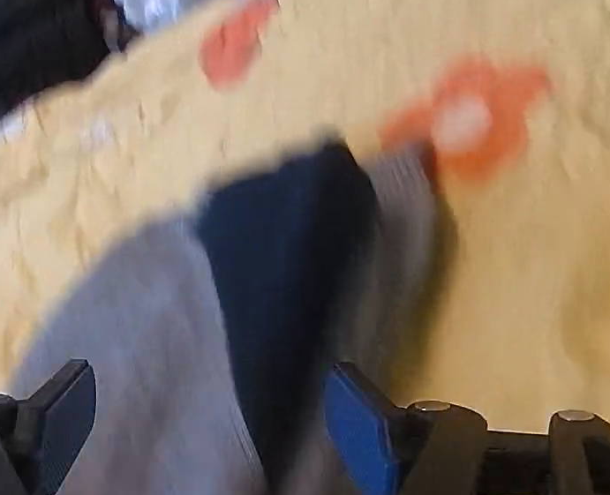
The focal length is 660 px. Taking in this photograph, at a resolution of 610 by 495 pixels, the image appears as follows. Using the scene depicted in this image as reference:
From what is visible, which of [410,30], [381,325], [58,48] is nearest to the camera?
[381,325]

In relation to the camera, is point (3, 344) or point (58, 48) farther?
point (58, 48)

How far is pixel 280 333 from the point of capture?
0.723 feet

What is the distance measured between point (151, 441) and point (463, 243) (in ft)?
0.476

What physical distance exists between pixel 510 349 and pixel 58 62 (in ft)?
2.855

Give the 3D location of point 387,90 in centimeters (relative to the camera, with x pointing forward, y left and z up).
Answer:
(38.2, -5.0, 9.2)

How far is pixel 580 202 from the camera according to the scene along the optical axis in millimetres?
238

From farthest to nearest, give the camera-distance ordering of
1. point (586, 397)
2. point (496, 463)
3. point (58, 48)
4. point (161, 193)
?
point (58, 48) → point (161, 193) → point (586, 397) → point (496, 463)

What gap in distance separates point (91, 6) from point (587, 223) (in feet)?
2.973

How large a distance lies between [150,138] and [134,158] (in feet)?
0.074

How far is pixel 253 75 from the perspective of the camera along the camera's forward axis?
510mm

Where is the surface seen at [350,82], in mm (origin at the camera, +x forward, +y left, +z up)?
(413, -30, 105)

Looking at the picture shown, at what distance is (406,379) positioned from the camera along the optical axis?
0.772 feet

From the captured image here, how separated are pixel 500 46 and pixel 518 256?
0.151 meters

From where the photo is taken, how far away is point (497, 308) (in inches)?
9.13

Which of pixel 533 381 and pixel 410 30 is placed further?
pixel 410 30

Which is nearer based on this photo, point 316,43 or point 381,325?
point 381,325

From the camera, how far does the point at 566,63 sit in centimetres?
29.6

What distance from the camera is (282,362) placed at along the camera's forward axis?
214mm

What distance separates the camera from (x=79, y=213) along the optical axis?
1.748 ft

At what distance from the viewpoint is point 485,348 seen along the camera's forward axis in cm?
22.3

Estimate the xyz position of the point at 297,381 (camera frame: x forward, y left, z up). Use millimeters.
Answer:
(213, 2, -44)

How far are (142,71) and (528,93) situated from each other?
0.497 meters
